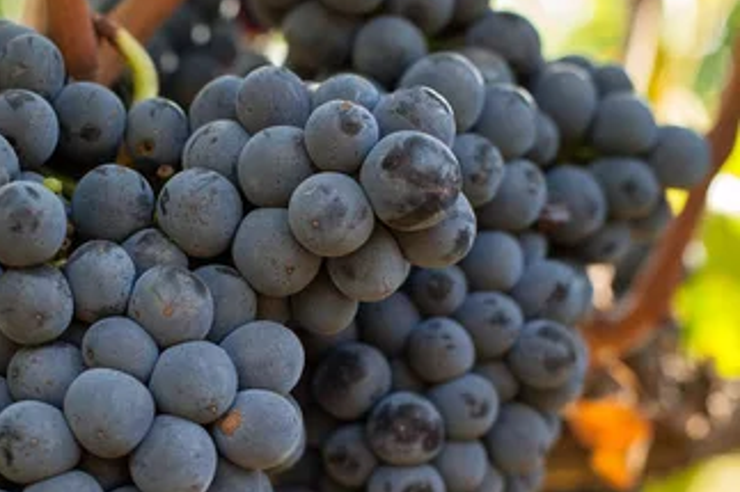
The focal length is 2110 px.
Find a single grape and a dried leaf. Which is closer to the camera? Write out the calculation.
Single grape: at (108, 410), depth ~ 31.9 cm
Dried leaf: at (612, 438), depth ~ 53.1 cm
Comparison: 31.9 < 53.1
Answer: single grape
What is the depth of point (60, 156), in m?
0.357
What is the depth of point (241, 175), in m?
0.336
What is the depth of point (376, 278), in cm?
33.7
